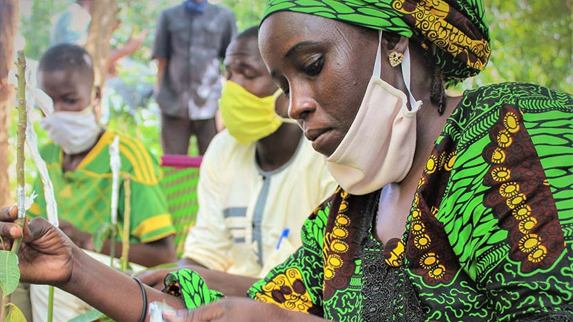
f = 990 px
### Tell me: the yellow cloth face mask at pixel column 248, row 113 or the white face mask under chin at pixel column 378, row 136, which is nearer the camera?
The white face mask under chin.

